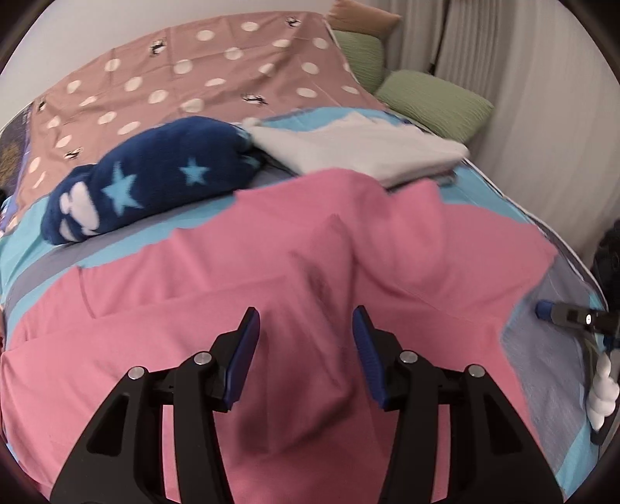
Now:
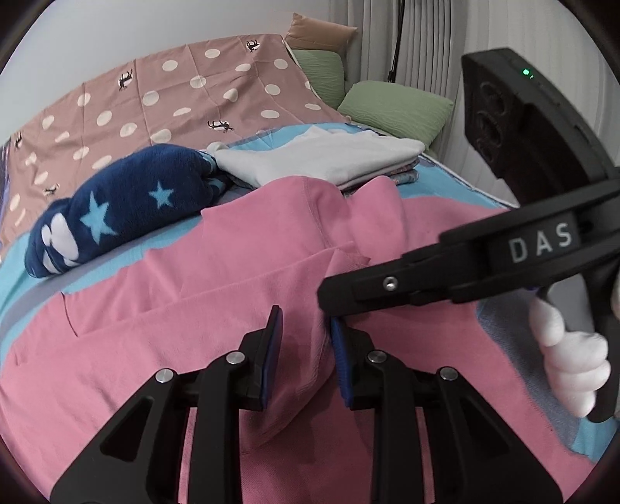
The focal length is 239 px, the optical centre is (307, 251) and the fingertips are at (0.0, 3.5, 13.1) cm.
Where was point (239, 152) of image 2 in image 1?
[276, 132]
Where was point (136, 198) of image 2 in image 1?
[166, 173]
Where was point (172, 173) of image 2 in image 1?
[206, 150]
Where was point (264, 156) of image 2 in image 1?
[303, 138]
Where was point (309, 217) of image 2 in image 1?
[352, 214]
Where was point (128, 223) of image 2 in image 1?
[155, 197]
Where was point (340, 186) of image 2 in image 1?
[384, 183]
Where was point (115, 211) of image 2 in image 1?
[141, 184]
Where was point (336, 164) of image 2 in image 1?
[383, 161]
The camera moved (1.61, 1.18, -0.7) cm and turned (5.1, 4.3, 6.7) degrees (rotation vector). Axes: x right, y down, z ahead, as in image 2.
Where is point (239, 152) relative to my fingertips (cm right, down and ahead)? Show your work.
Match in image 1: (276, 132)
Lens distortion: too large to triangulate
Depth ≈ 27.7 cm
Right of the camera ≈ -8.7 cm
Down from the camera ≈ -12.5 cm
From the fingertips = (right, down, depth) - fingertips = (-8.7, -12.5, 27.7) - (0.0, 3.5, 13.1) = (-8.7, -16.0, 14.6) cm
Between the fingers? no
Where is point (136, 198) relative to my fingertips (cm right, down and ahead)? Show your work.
Match in image 1: (166, 173)
Lens distortion: too large to triangulate
Depth ≈ 18.6 cm
Right of the camera ≈ -16.7 cm
Down from the camera ≈ -5.2 cm
From the fingertips = (right, down, depth) - fingertips = (-16.7, -5.2, 18.6) - (0.0, 3.5, 13.1) = (-16.7, -8.7, 5.5) cm
Between the fingers? no
